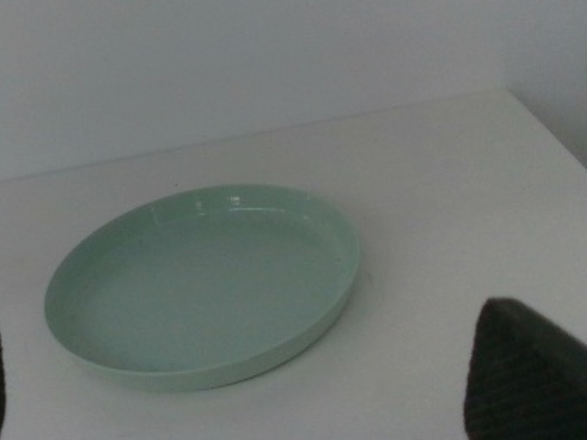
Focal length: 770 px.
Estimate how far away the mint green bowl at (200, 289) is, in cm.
43.4
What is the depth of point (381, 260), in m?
0.448
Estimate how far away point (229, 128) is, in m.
0.644
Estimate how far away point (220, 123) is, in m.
0.641
